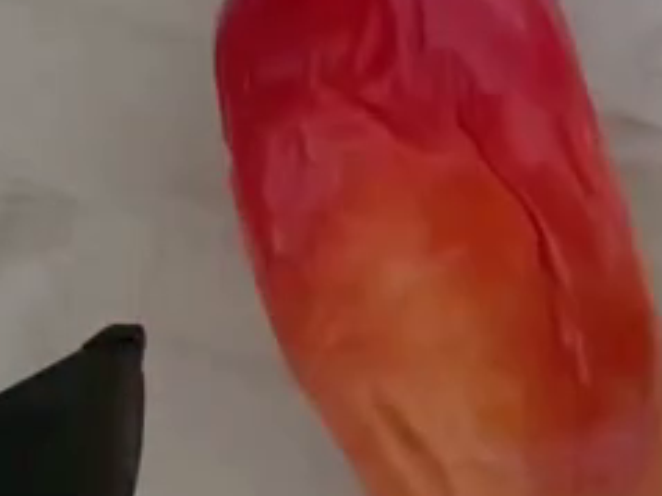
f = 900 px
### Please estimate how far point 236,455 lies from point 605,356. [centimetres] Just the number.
8.4

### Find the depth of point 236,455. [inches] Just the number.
7.0

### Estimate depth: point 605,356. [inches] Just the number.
4.8

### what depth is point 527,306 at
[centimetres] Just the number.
11.9

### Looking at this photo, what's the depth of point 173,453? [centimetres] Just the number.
17.9

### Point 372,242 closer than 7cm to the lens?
nope

